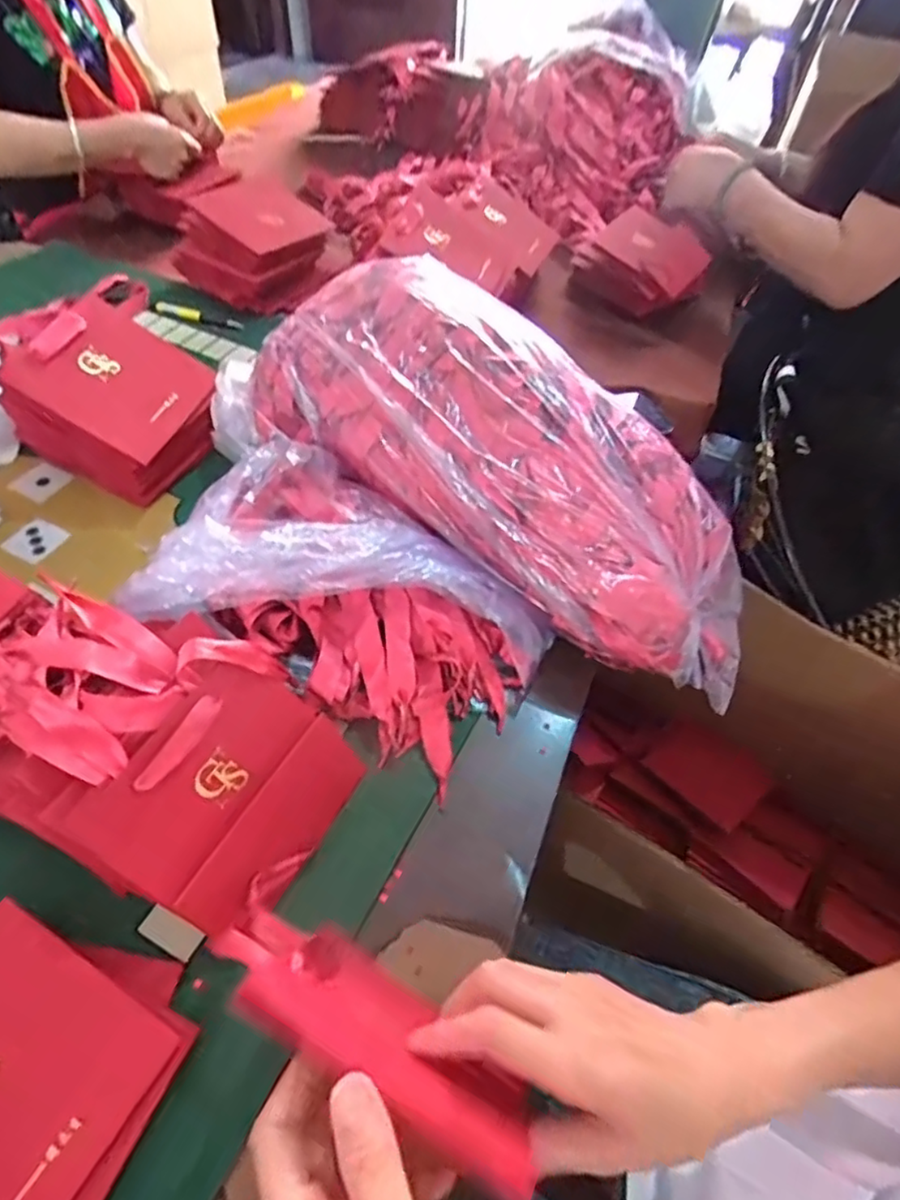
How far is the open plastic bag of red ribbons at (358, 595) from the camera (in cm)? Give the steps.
Opposite edges: (193, 508), (521, 696)
Physical size ~ 29.8 cm
Size in the image = sqrt((521 - 193)**2 + (696 - 508)**2) = 378 px
Focal length ~ 630 px
Distance from the camera = focal length * physical size / size in the image = 630 * 29.8 / 378 = 49.7 cm
